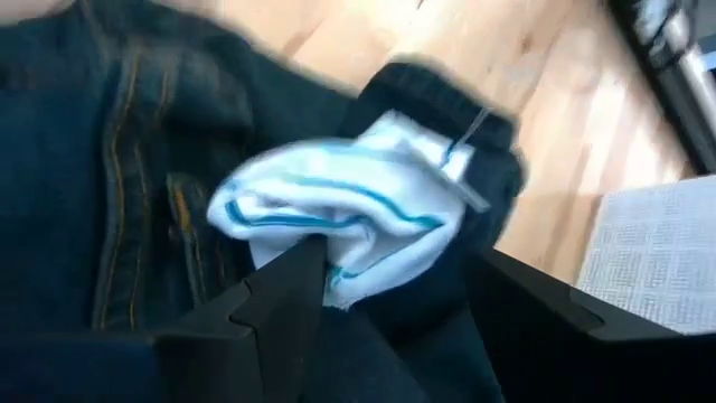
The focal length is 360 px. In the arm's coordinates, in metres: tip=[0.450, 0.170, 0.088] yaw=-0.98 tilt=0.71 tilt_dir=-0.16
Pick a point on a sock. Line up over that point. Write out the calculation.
Sock: at (336, 286)
Spot straight below the gripper: (299, 257)
Gap right in the image ~ -0.007 m (as if seen from straight overhead; perspective puts the point's pixel right of the landing spot)
Gap up in the image ~ -0.009 m
Image right, in the arm's axes = (cos(yaw), sin(yaw)) = (cos(-0.98), sin(-0.98)) = (0.557, -0.830)
Image up, in the arm's axes = (-sin(yaw), cos(yaw)) = (0.830, 0.557)
Move = gap right * image right + gap up * image up = -0.007 * (0.557, -0.830) + (-0.009) * (0.830, 0.557) = (-0.011, 0.001) m
Target = tip + move = (0.450, 0.170) + (-0.011, 0.001) = (0.439, 0.171) m
Length of the move = sqrt((-0.011)**2 + 0.001**2) = 0.011 m
Lined up before the move (within 0.02 m)? 0.011 < 0.02, so yes
